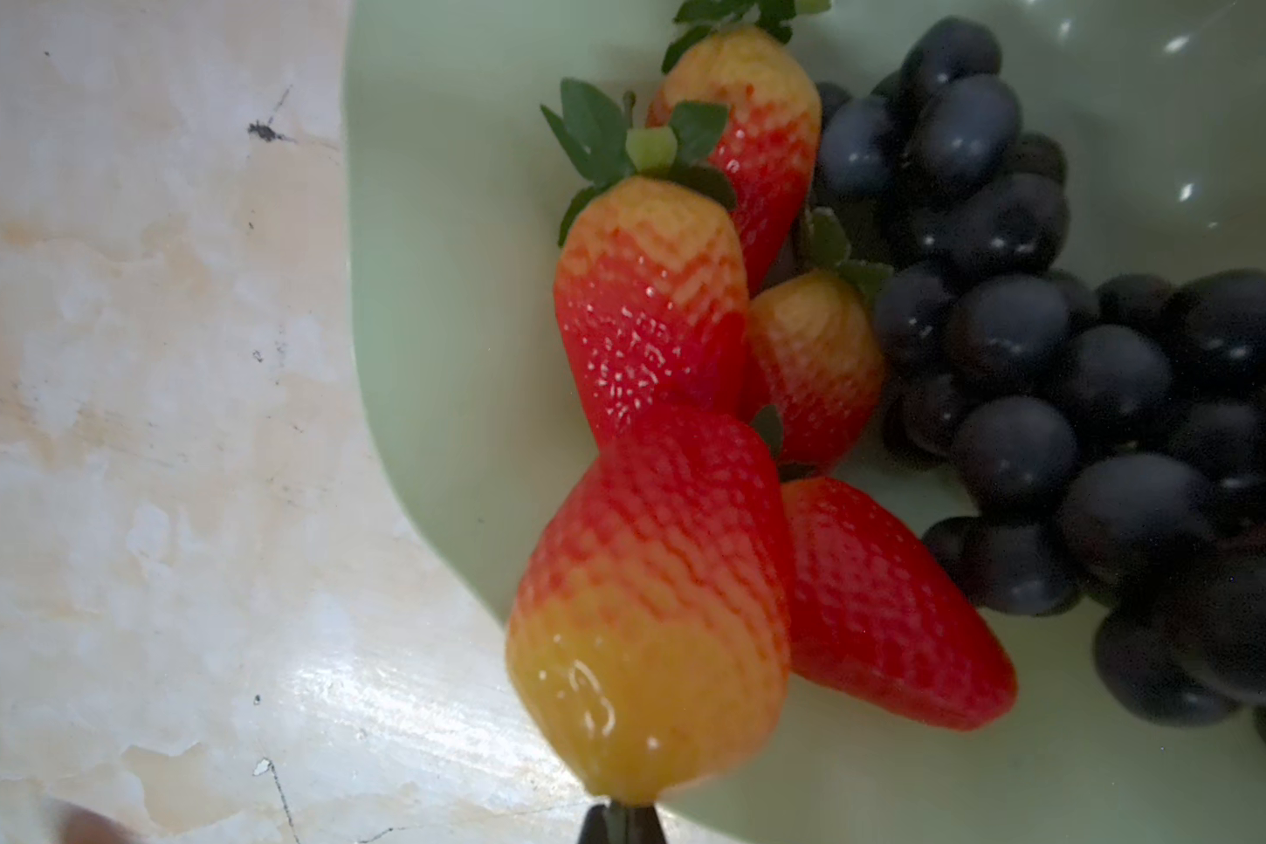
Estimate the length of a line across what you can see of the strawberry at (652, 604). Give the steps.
True size ≈ 3.9 cm
Edge pixels: (514, 601), (788, 608)
Size in pixels = √((788 - 514)² + (608 - 601)²) = 274 px
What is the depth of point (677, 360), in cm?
10.8
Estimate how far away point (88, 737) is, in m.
0.20
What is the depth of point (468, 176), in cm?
11.3
